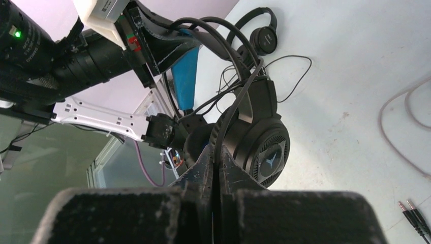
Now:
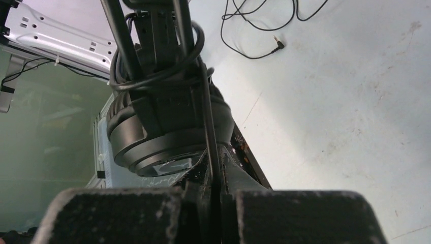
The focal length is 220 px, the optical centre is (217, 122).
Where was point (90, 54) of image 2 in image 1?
[117, 127]
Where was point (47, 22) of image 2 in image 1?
[85, 105]
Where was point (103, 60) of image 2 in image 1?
[127, 130]
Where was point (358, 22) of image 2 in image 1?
[313, 106]
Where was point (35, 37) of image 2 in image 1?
[75, 118]
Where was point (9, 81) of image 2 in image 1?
[18, 141]
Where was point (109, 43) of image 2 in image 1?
[131, 116]
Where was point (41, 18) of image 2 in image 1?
[80, 103]
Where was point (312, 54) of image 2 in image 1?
[286, 125]
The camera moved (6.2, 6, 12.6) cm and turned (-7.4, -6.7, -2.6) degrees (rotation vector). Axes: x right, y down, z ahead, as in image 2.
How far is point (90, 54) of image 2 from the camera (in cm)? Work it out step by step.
In image 1: (117, 127)
Lens distortion: small
With the camera's turn undone = (117, 127) rotated by (7.4, 6.7, 2.6) degrees = (147, 95)
Disparity in x = 147 − 90 = 57 px
Pixels from centre = 147 − 217 = -70 px
Depth = (focal length × move right − pixels from centre × move ahead) / disparity = (220 × 6.2 − (-70) × 12.6) / 57 = (1364 − (-882)) / 57 = 2246 / 57 = 39.4 cm
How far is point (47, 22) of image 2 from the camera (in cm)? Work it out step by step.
In image 1: (85, 105)
Lens distortion: small
With the camera's turn undone = (85, 105) rotated by (7.4, 6.7, 2.6) degrees = (117, 73)
Disparity in x = 117 − 47 = 70 px
Pixels from centre = 117 − 217 = -100 px
Depth = (focal length × move right − pixels from centre × move ahead) / disparity = (220 × 6.2 − (-100) × 12.6) / 70 = (1364 − (-1260)) / 70 = 2624 / 70 = 37.5 cm
